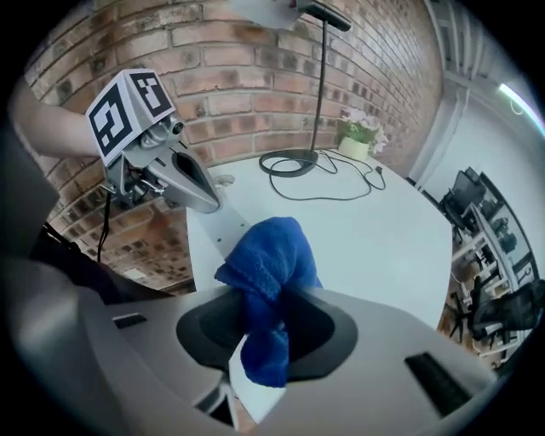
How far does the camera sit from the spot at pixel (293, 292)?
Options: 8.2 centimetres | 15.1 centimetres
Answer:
8.2 centimetres
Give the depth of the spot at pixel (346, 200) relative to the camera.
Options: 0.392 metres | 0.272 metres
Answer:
0.272 metres
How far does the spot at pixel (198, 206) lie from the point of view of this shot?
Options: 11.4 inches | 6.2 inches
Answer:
6.2 inches
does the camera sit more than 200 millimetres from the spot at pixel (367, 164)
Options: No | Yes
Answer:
Yes
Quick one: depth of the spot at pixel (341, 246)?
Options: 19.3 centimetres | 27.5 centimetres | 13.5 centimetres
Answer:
19.3 centimetres
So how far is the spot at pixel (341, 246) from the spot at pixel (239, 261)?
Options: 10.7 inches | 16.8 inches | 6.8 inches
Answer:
6.8 inches
